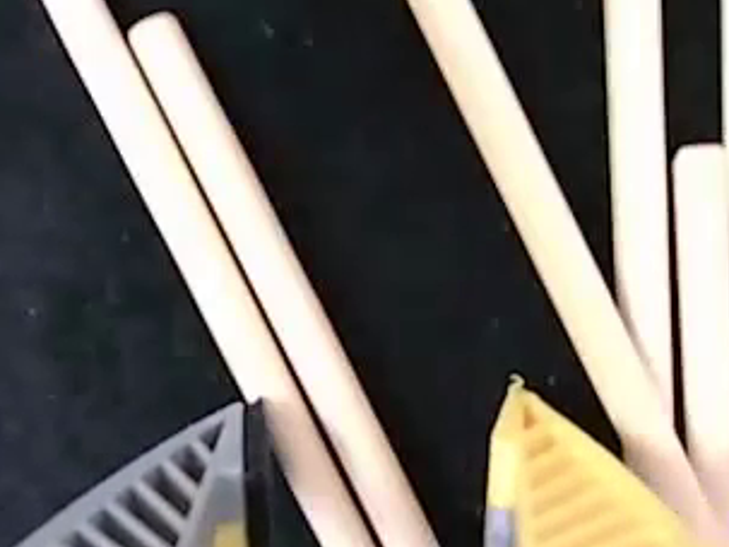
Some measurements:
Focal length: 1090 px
how far away is the spot at pixel (152, 475) from the camera in this shot
I need it in cm. Round it. Answer in JSON.
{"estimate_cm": 11}
What's the range from the camera to the spot at pixel (246, 468), in cm? Round it. Answer in JSON.
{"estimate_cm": 11}
How far is the spot at pixel (152, 475) located from the spot at pixel (496, 155), in cm? Round it. Answer in JSON.
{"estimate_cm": 5}
